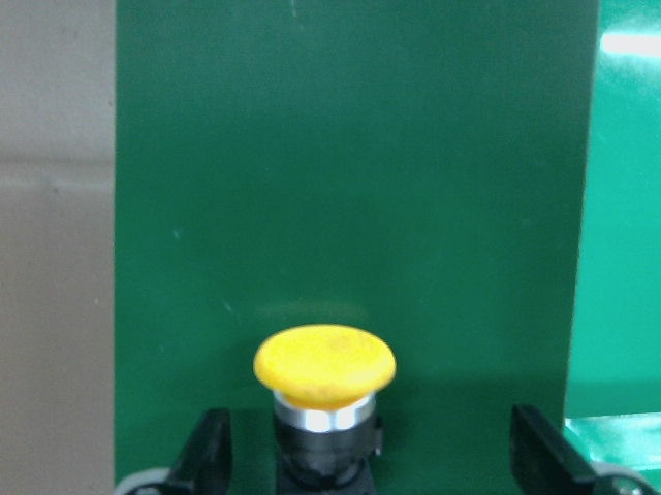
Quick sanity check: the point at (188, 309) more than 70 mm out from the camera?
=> yes
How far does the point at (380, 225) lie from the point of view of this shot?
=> It's about 15 cm away.
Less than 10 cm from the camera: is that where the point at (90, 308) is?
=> no
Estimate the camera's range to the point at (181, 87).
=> Approximately 14 cm.
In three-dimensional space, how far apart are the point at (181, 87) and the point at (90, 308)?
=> Somewhere around 13 cm.
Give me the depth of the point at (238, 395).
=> 15 cm.
